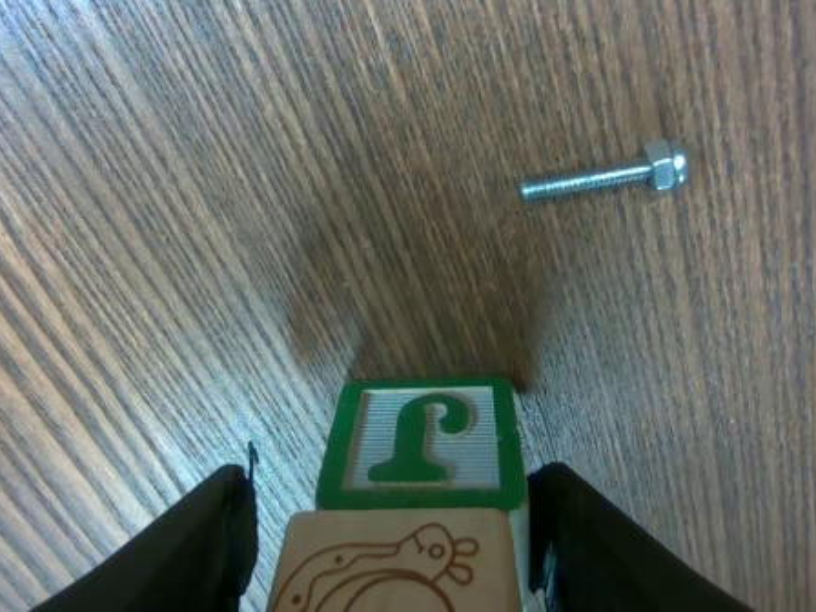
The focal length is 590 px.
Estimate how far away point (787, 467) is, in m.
0.112
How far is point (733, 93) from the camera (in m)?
0.081
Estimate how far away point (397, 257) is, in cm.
9.5
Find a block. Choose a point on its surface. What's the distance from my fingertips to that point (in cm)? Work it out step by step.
Where the fingertips would meet: at (391, 495), depth: about 9.5 cm
Block: at (370, 560), depth: about 7.3 cm
Ahead = object depth - fingertip depth = 7.3 - 9.5 = -2.2 cm
Right of the fingertips: about -0.2 cm
Down from the fingertips: about 0.0 cm
Straight-line distance = sqrt(ahead^2 + right^2 + down^2) = sqrt((-2.2)^2 + (-0.2)^2 + 0.0^2) = 2.2 cm
